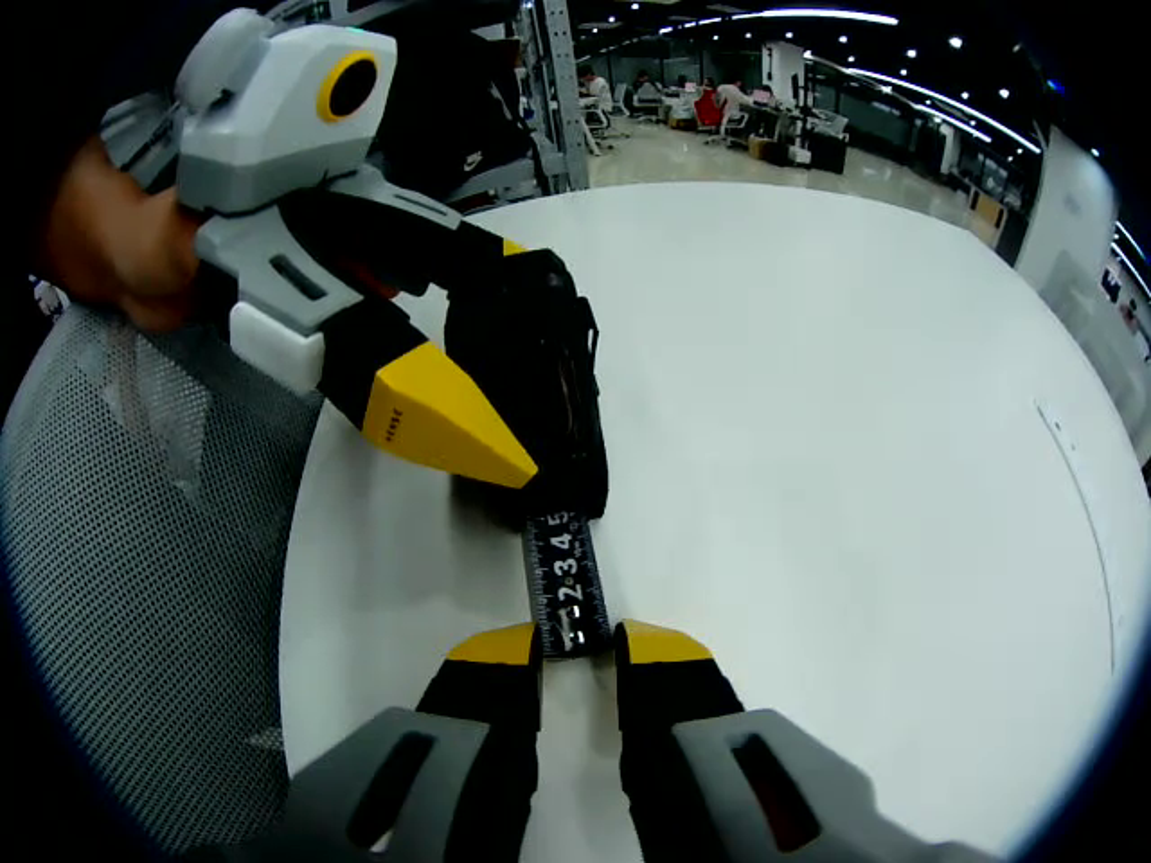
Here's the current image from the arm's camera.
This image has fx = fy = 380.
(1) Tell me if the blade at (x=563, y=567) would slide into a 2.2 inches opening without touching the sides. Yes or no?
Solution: yes
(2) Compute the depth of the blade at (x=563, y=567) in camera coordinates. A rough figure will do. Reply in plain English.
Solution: From the viewpoint of this photo, the blade at (x=563, y=567) is 13 centimetres away.
